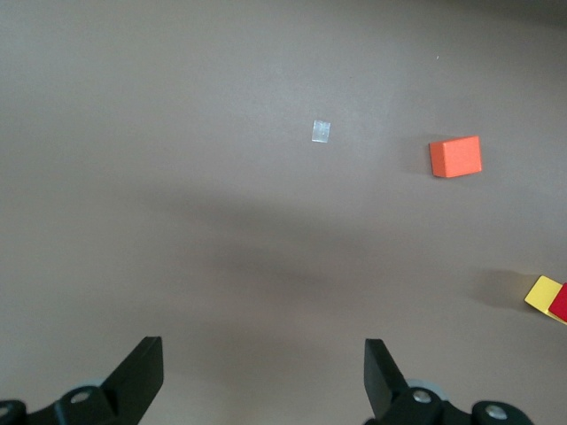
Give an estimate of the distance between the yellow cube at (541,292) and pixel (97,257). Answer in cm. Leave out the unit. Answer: 70.6
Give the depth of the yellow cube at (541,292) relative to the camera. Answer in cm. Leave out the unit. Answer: 53.3
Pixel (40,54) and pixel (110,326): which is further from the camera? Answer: pixel (110,326)
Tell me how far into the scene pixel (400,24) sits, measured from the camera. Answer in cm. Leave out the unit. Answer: 47.9
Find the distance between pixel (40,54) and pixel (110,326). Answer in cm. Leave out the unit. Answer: 43.0
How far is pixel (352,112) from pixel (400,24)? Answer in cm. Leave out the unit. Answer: 13.6
